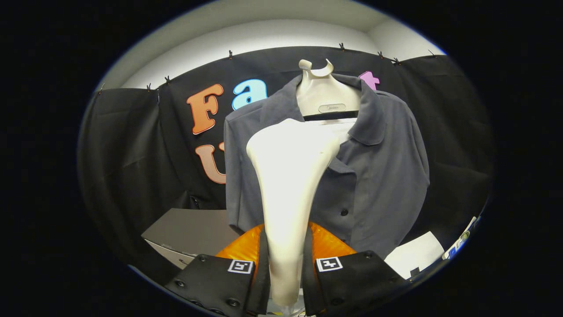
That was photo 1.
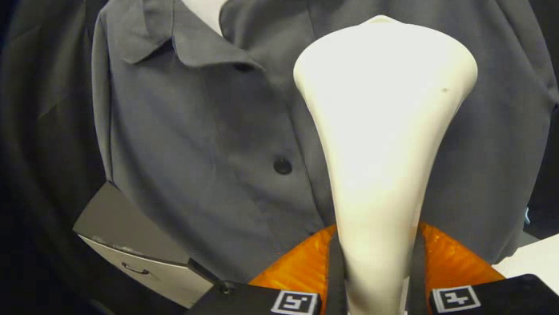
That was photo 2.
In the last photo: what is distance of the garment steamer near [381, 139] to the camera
9.8cm
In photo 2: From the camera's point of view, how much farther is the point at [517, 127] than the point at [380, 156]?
4.5cm
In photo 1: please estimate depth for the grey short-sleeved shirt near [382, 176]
25.6cm
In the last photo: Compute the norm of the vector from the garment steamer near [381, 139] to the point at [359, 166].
1.6cm
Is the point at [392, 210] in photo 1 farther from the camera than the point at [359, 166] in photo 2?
Yep
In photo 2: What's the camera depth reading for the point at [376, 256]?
10.3cm
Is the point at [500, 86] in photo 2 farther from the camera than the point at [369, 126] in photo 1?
Nope
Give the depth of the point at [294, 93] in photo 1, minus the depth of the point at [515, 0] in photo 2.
14.6cm
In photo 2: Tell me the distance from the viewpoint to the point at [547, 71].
11.6cm
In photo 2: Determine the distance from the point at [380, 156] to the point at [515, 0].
20.2cm
